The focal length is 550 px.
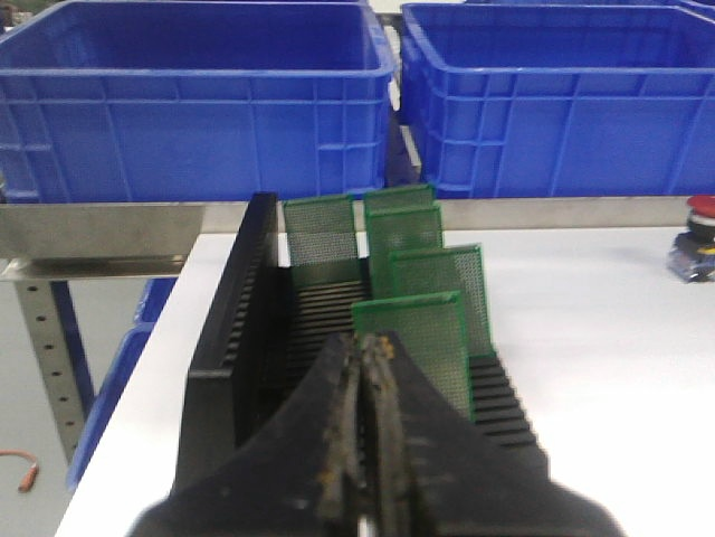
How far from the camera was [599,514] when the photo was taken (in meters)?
0.056

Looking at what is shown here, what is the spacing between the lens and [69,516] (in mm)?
288

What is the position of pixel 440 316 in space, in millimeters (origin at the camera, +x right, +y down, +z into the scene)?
(46, 40, 303)

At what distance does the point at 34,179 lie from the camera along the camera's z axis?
0.573m

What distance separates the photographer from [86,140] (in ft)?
1.822

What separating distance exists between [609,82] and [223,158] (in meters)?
0.402

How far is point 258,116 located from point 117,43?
37.8cm

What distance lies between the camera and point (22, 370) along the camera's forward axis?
1534 millimetres

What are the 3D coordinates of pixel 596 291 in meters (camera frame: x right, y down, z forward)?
(0.219, 0.044, 0.508)

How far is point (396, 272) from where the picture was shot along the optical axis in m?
0.355

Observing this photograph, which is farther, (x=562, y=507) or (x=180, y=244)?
(x=180, y=244)

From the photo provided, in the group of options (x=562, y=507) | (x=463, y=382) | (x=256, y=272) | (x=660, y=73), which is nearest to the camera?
(x=562, y=507)

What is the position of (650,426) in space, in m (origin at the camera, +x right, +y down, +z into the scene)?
(0.187, 0.117, 0.354)

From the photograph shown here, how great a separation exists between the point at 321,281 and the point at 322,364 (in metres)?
0.361

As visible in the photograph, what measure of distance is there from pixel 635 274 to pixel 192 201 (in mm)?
460

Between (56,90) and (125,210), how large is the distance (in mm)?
135

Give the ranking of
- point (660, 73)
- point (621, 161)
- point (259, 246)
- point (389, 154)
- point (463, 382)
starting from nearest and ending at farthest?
1. point (463, 382)
2. point (259, 246)
3. point (660, 73)
4. point (621, 161)
5. point (389, 154)

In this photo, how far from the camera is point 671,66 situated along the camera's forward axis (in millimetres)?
840

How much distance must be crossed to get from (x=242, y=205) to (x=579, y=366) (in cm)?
37.2

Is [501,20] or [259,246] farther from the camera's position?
[501,20]

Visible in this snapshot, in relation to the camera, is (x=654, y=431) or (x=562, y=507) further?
(x=654, y=431)

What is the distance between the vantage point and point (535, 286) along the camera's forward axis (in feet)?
1.693

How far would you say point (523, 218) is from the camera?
0.631 metres
